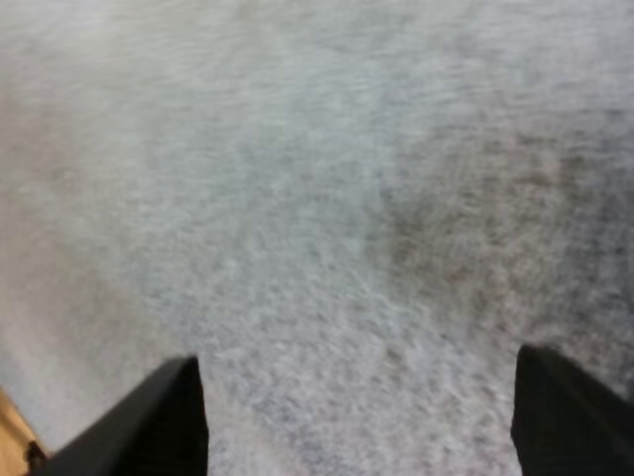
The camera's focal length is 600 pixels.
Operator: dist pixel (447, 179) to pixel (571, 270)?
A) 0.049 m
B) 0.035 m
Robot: B)
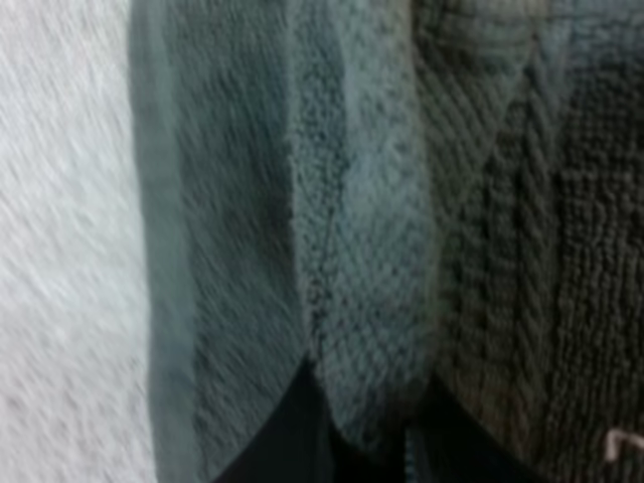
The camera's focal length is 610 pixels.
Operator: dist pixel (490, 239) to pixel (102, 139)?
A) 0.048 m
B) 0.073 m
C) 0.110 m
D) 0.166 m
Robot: C)
